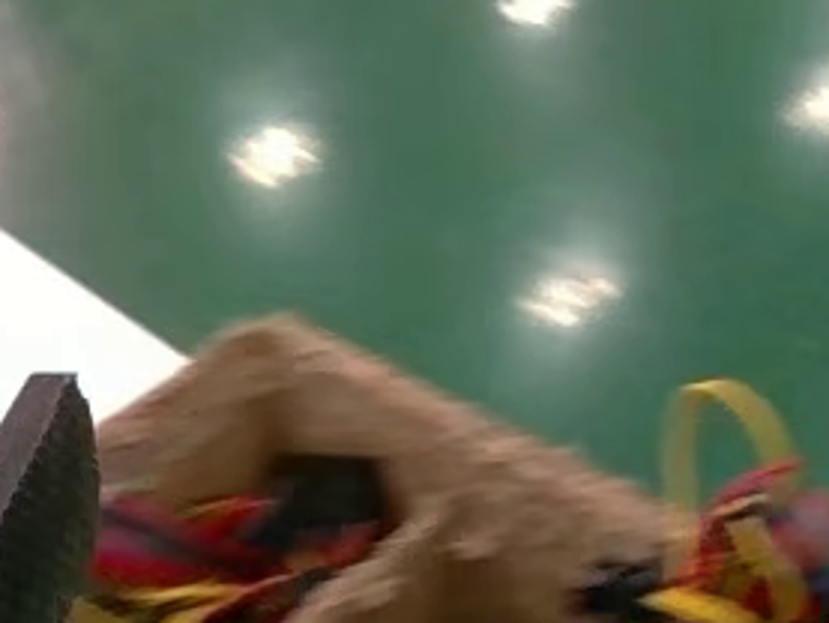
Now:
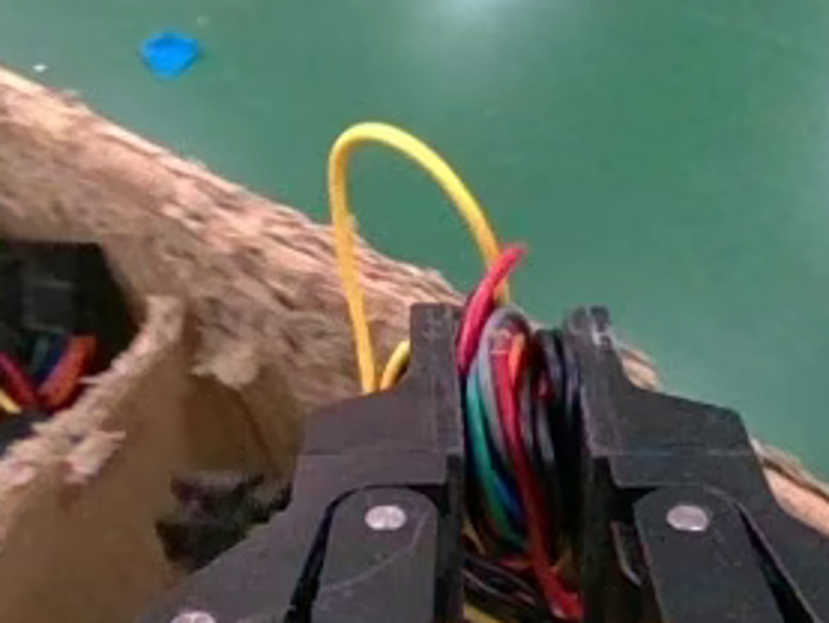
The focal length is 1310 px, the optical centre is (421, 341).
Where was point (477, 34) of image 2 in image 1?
[577, 374]
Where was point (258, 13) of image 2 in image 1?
[378, 338]
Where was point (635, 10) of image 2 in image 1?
[722, 363]
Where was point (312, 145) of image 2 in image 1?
hidden
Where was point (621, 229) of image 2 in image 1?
hidden
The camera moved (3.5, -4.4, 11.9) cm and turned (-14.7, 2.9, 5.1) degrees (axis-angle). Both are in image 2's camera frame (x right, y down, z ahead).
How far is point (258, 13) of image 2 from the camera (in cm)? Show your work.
Same point in image 1: (378, 338)
Lens distortion: small
Corrected for the turn = (378, 338) rotated by (14.7, -2.9, -5.1) degrees = (293, 1)
Disparity in x = 293 - 258 = 35 px
Pixels from centre = 293 - 421 = -128 px
Depth = (focal length * move right - pixels from centre * move ahead) / disparity = (1310 * 3.5 - (-128) * 11.9) / 35 = (4585 - (-1523.2)) / 35 = 6108.2 / 35 = 174.5 cm
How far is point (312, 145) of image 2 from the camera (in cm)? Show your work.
Same point in image 1: hidden, so can't triangulate
Estimated depth ~ 155.7 cm
